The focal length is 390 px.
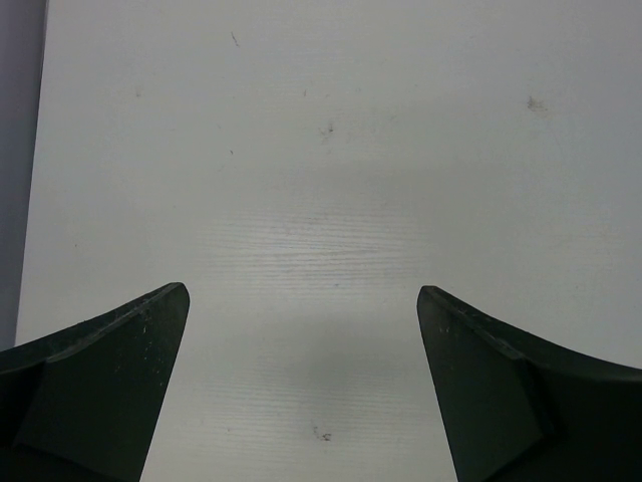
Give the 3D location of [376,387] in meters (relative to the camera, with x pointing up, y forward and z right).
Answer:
(-0.120, 0.336, 0.051)

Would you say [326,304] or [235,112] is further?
[235,112]

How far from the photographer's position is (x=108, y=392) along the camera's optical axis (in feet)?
0.31

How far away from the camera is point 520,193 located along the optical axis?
13.85 inches

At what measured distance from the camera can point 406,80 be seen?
36.9cm

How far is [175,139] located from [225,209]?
0.09 m

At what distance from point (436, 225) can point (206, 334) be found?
0.747 feet

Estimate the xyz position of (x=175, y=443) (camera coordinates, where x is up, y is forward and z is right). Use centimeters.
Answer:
(-17.0, 33.7, -12.3)

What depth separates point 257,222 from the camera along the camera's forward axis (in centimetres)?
35.8

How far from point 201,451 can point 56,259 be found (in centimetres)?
21.9

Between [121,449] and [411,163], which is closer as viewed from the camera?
[121,449]

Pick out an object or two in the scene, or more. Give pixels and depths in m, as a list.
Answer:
- white counter (331, 151): 0.364 m

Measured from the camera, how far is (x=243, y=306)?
1.146 ft

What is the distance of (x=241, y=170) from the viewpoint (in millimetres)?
365

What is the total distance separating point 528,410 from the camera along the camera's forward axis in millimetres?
73

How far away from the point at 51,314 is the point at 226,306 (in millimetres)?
163

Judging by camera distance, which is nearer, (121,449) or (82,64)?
(121,449)

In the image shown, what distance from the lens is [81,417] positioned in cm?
8.4
